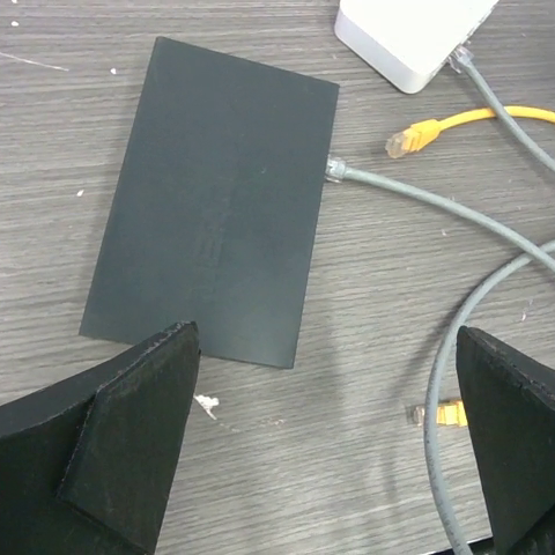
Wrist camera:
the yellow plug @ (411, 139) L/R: right
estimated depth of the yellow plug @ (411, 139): 27.9cm
